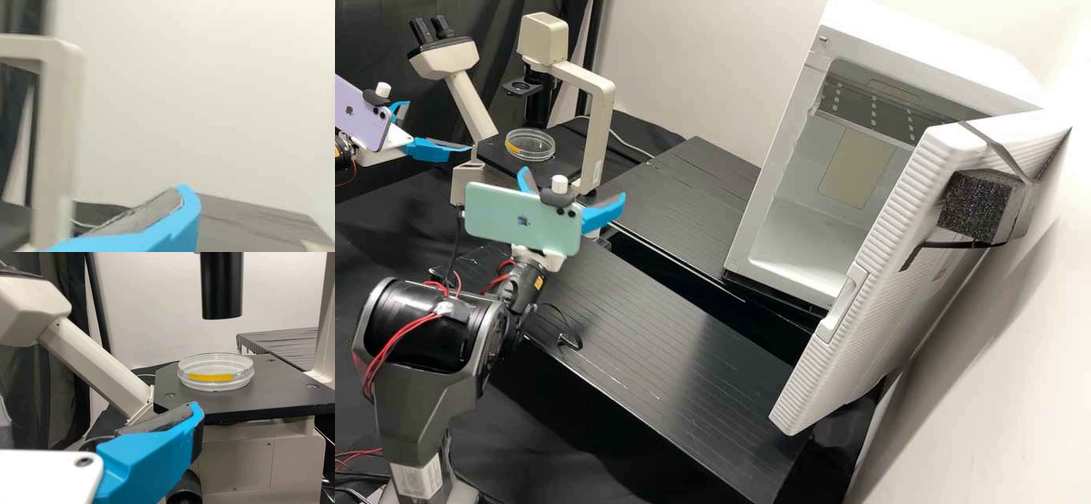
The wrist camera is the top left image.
<question>Let me know the depth of the surface at (65, 129). Answer in a sentence.</question>
<answer>The depth is 36.7 centimetres.</answer>
<question>From where the camera stands, is the surface at (7, 47) or the surface at (15, 117) closer? Tell me briefly.</question>
<answer>The surface at (7, 47), by the look of it.</answer>
<question>which of the surface at (21, 132) and the surface at (329, 229) does the camera see from farther away
Answer in a sentence.</question>
<answer>I'd go with the surface at (21, 132).</answer>
<question>depth of the surface at (63, 66)
Tell me briefly.</question>
<answer>Depth: 35.2 centimetres.</answer>
<question>Now find how far the surface at (21, 132) is from the surface at (65, 129). Tell me briefly.</question>
<answer>approx 101.8 centimetres</answer>
<question>If I'm looking through this camera, how far away is the surface at (45, 225)? Tell me briefly.</question>
<answer>Around 36.9 centimetres.</answer>
